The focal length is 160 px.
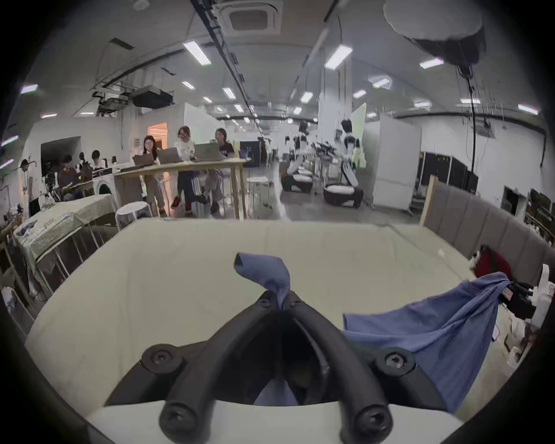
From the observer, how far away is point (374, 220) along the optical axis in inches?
87.56

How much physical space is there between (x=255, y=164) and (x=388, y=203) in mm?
6352

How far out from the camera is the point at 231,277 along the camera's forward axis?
1.532ft

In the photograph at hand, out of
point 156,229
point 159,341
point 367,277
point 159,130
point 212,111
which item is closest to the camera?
point 159,341

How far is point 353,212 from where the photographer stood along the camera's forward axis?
8.255ft

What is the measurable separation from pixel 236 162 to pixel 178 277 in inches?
50.19

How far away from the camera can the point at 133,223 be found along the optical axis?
0.740 metres

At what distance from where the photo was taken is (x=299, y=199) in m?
3.031

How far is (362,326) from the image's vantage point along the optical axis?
1.020 feet

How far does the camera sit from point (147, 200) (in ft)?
6.645

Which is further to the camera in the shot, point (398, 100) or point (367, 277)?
point (398, 100)

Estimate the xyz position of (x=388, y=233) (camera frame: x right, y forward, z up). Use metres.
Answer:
(0.626, 0.794, -0.063)

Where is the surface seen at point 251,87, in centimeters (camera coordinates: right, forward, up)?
(-125.6, 611.7, 650.2)

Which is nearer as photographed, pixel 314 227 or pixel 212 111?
pixel 314 227

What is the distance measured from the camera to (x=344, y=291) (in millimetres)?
433

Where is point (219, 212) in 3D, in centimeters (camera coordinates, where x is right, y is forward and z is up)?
(-85.9, 230.6, 14.9)

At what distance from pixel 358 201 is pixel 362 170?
0.987 metres

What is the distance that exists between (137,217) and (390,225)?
1.885 meters

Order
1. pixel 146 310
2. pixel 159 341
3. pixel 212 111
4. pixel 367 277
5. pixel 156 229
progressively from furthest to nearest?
pixel 212 111 → pixel 156 229 → pixel 367 277 → pixel 146 310 → pixel 159 341

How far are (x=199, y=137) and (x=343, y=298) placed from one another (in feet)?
26.081

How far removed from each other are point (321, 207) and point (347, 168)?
0.850 metres

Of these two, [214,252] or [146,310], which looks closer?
[146,310]

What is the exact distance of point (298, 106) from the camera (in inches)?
259.41
